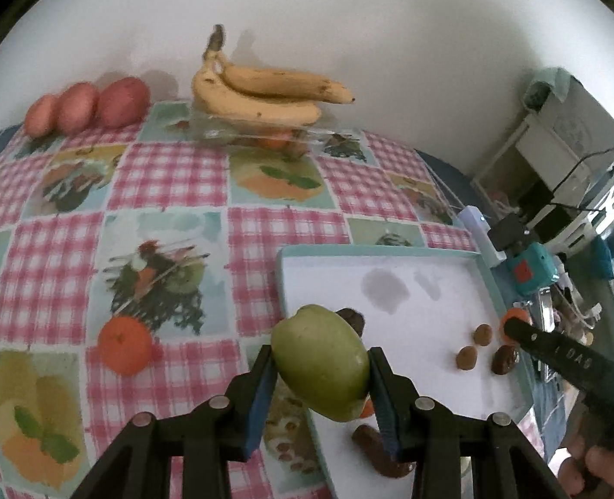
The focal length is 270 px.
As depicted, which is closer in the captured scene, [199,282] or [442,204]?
[199,282]

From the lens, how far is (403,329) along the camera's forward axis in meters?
0.238

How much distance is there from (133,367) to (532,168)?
0.984 metres

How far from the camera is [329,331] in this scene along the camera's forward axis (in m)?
0.102

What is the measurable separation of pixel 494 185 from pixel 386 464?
28.98 inches

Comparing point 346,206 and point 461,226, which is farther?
point 461,226

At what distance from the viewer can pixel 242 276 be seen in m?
0.217

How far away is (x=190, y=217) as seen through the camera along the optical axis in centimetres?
22.8

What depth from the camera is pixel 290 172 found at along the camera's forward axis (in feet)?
1.028

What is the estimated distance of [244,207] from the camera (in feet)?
0.834

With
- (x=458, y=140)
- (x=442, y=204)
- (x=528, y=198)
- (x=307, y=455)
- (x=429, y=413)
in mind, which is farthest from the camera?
(x=528, y=198)

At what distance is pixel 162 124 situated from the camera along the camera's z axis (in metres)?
0.306

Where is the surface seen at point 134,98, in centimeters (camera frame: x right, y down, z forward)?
(-23.0, -21.1, 25.8)

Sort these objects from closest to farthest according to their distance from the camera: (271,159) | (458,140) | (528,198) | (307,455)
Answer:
(307,455) < (271,159) < (458,140) < (528,198)

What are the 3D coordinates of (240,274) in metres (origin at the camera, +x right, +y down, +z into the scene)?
(-0.056, 0.020, 0.218)

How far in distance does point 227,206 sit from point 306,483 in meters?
0.247

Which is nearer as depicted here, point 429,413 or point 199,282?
point 429,413

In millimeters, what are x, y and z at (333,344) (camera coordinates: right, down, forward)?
(10, 37, 98)

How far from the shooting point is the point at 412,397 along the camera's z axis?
0.232 feet

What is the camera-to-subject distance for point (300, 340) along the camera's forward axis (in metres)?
0.101

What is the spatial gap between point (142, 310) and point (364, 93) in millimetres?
479

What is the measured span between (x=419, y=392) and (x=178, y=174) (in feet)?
1.063

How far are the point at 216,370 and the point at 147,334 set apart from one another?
0.182ft
